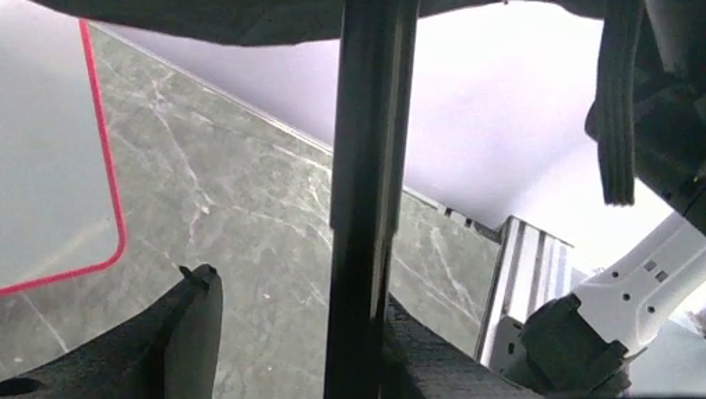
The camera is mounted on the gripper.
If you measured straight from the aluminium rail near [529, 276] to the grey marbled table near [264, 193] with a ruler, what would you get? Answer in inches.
13.2 inches
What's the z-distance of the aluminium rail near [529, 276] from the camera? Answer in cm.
74.4 centimetres
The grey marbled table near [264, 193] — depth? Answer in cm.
68.6 centimetres
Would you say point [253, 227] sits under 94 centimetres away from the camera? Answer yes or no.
yes
